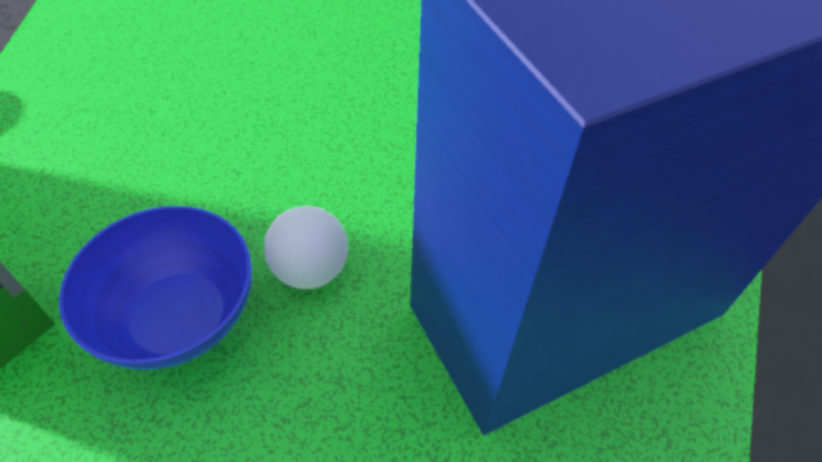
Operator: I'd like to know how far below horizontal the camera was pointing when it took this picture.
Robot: 53°.
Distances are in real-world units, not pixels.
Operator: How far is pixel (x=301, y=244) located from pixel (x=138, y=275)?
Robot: 9.0 cm.
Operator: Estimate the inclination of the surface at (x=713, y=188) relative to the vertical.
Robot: 0°.
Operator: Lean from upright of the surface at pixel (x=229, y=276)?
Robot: 40°.
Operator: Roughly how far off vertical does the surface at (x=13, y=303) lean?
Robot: 0°.
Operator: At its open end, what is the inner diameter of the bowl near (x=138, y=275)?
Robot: 8.2 cm.
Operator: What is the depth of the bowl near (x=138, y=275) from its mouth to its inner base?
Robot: 3.2 cm.
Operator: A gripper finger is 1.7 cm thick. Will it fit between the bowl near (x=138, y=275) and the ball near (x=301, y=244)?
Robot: No.
